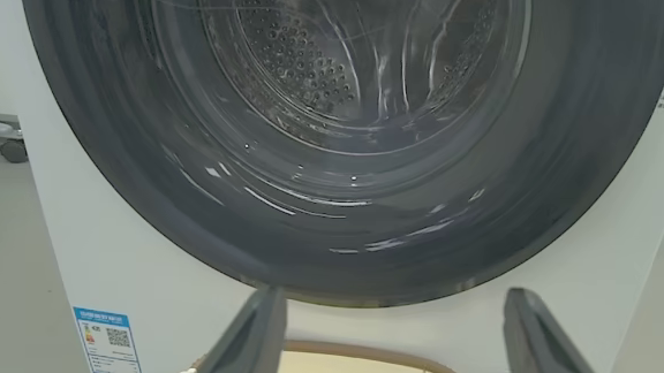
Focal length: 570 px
the point at <538, 59> z-depth (meters) = 0.409
the point at <309, 347> depth value (meters) = 0.586
the point at <337, 67> camera range (meters) = 0.509
farther of the point at <2, 327> and the point at <437, 327> = point at <2, 327>
depth of the point at <387, 8> (meters) = 0.472
dist the point at <382, 355> to the point at <437, 327> (meters) = 0.067
the point at <382, 355> z-depth (meters) = 0.572
the point at <309, 347> to the point at <337, 67> dist (meters) = 0.283
